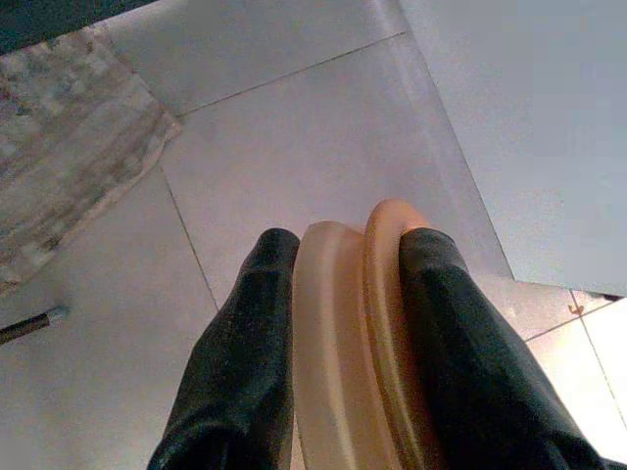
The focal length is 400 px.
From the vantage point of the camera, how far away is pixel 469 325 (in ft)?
0.21

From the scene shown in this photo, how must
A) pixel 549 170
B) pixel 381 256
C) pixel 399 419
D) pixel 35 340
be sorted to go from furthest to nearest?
pixel 35 340 → pixel 549 170 → pixel 381 256 → pixel 399 419

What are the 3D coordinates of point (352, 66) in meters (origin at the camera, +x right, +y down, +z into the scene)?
(0.063, -0.301, 0.708)

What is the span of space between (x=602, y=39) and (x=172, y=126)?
599 millimetres

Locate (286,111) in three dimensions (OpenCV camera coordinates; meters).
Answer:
(-0.053, -0.216, 0.696)

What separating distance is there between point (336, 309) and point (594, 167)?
47.7 cm

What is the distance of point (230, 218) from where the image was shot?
68.4cm

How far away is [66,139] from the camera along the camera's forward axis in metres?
0.67

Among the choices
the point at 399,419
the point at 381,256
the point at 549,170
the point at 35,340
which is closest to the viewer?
the point at 399,419

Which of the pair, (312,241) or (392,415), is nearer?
(392,415)

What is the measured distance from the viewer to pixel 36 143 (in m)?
0.67

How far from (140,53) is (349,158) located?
1.318 ft

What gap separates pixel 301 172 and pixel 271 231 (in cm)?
59.8

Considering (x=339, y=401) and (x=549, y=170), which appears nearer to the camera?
(x=339, y=401)

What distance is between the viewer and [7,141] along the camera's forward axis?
0.66 meters

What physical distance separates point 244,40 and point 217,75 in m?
0.08

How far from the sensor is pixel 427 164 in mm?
705

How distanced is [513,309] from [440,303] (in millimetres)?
728

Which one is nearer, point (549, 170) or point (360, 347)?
point (360, 347)

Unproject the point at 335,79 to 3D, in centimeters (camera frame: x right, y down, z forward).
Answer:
(3.3, -27.5, 70.5)

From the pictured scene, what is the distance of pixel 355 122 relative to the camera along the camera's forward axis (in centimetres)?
70.3

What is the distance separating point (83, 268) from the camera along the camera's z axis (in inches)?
26.06

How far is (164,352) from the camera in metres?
0.66
